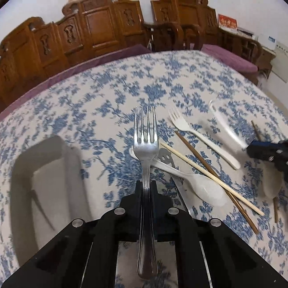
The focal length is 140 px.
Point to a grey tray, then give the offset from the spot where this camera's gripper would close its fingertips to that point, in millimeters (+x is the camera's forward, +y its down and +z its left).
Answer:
(44, 177), offset (60, 15, 177)

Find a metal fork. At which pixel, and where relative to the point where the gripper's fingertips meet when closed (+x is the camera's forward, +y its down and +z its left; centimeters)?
(145,142), offset (2.1, -4.3, 0.0)

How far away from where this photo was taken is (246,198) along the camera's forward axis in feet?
0.467

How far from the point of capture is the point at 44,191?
0.570 feet

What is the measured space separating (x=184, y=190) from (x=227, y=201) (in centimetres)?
6.5

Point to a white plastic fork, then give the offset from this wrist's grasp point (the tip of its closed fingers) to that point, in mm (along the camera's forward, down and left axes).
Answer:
(179, 122), offset (98, -79, -59)

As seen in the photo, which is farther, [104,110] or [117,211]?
[104,110]

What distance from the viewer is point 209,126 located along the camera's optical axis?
22.3 centimetres

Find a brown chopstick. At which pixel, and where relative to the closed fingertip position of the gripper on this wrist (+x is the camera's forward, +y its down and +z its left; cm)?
(205,164), offset (5.1, -1.2, -8.6)

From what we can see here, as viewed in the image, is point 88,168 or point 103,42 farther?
point 103,42

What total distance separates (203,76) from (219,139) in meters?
0.231

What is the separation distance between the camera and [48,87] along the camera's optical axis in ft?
2.277

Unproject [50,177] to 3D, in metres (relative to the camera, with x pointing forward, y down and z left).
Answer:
(0.187, 0.055, 0.159)

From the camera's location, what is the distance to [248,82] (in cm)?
32.7

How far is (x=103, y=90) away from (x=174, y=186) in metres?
0.282

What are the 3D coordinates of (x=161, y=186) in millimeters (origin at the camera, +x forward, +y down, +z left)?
(171, 56, -23)

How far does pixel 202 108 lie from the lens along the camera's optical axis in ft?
0.824

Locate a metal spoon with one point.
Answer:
(166, 157)

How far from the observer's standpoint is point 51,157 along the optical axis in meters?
0.196

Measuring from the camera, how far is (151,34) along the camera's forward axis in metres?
0.757

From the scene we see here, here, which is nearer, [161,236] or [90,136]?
[161,236]

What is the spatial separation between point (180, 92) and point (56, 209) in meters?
0.329

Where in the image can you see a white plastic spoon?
(199, 184)
